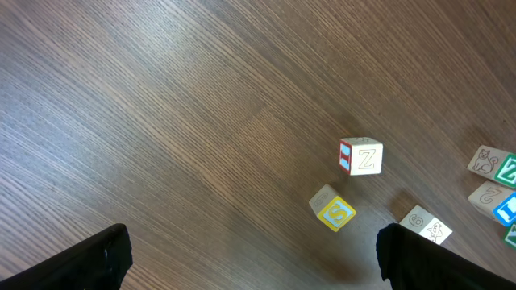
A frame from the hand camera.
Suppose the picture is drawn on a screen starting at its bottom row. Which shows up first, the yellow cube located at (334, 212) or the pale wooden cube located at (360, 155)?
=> The yellow cube
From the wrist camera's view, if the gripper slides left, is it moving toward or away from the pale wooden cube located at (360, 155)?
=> Away from
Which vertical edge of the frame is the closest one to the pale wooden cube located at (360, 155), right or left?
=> Right
